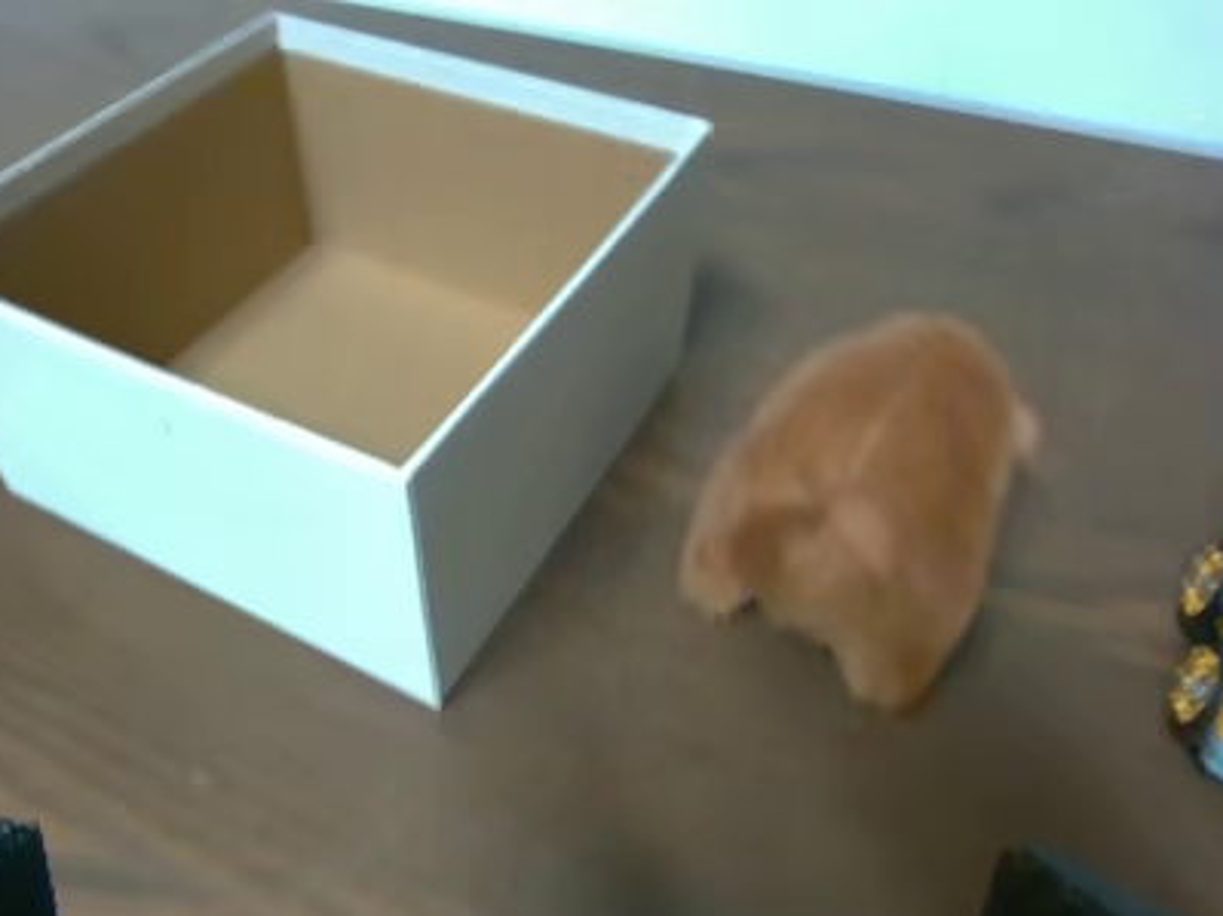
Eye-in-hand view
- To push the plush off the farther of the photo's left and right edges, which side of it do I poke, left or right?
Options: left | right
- right
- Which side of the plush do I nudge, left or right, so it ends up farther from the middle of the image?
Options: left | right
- left
